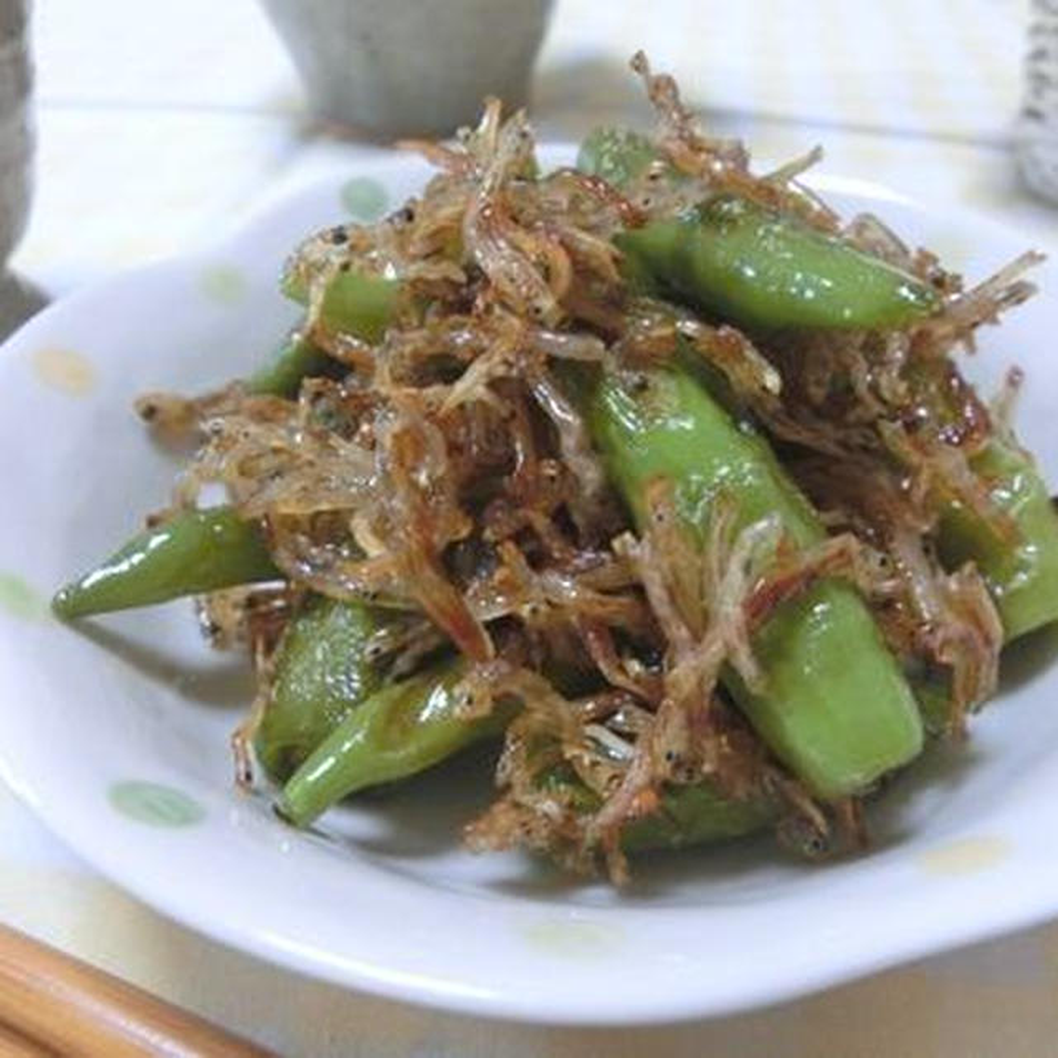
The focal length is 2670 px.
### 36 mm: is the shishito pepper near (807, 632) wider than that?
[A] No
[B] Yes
[A]

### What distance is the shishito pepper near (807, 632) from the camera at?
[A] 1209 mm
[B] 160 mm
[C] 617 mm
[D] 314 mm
[D]

